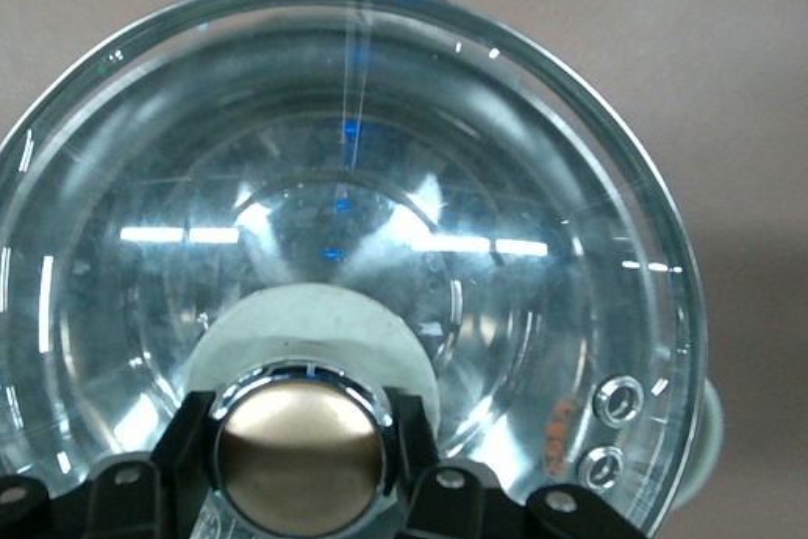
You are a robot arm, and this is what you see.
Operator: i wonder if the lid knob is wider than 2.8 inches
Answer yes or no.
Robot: no
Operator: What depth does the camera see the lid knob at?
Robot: 5.6 inches
